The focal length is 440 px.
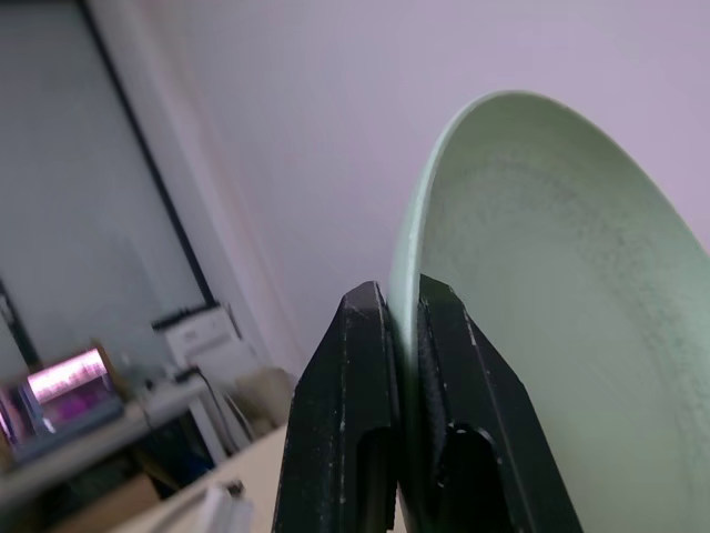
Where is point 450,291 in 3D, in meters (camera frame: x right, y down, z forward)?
(0.018, 0.004, 0.078)

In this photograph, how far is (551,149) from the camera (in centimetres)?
16.2

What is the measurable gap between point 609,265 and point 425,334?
0.149 m

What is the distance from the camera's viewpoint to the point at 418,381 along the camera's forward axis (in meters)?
0.070

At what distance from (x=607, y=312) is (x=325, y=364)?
0.520 feet

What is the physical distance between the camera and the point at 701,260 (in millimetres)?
181

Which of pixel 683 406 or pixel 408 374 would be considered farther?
pixel 683 406

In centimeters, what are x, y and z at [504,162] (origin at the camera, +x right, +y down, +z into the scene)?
(5.3, -3.5, 14.8)

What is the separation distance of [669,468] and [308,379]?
168mm

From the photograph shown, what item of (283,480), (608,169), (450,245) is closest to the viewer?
(283,480)

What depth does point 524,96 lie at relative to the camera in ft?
0.460

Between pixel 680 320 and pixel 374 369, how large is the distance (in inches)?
7.17

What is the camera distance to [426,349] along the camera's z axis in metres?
0.071

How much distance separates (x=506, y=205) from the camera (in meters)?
0.152

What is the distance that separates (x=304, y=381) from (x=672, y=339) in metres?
0.187

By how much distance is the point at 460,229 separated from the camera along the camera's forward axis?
13.3cm

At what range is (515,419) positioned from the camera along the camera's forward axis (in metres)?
0.062

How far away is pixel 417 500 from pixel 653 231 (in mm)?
179

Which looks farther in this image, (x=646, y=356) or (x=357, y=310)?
(x=646, y=356)

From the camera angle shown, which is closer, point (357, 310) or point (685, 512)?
point (357, 310)

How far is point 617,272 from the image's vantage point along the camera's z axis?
18.6 cm

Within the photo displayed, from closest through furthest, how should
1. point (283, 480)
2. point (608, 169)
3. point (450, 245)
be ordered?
point (283, 480) < point (450, 245) < point (608, 169)

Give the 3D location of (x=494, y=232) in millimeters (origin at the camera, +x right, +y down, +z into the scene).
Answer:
(49, -11, 147)
